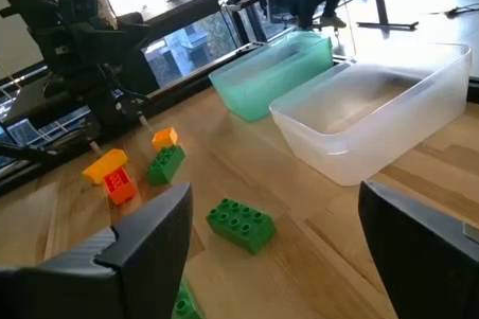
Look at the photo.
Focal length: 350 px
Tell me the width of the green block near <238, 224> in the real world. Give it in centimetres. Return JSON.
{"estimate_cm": 3.3}
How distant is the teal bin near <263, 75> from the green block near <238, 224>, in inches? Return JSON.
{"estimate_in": 10.3}
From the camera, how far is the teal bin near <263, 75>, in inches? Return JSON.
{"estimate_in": 20.1}
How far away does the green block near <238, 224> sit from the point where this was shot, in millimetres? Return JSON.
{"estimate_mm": 312}
